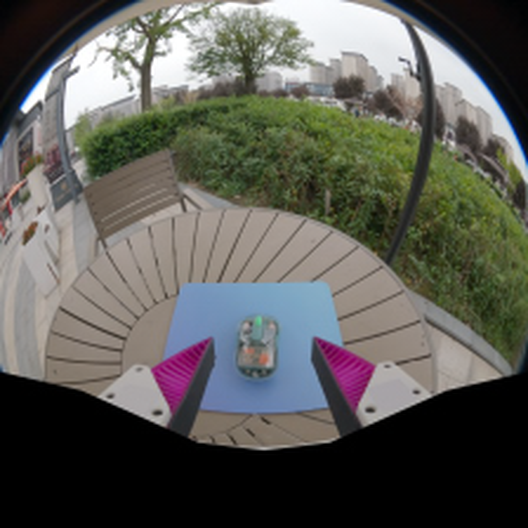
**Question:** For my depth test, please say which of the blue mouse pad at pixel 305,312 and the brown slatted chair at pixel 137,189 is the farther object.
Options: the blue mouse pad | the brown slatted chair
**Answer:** the brown slatted chair

